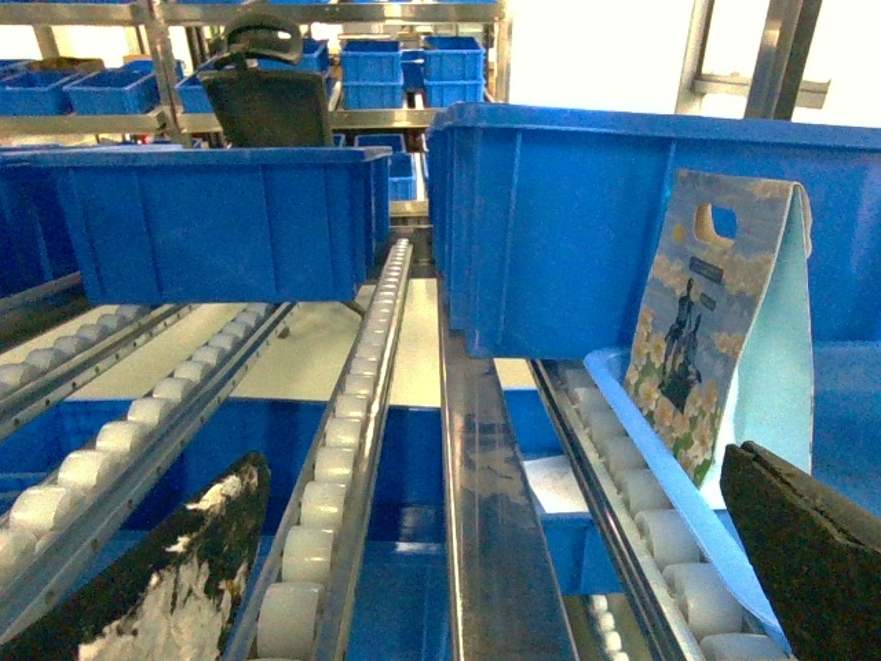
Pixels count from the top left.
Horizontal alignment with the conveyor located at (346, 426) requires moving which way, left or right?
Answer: That's left.
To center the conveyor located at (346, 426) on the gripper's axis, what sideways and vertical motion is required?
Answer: Shift 0.081 m left and 0.171 m down.
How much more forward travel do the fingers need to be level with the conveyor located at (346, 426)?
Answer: 0.219 m from the fingertips.
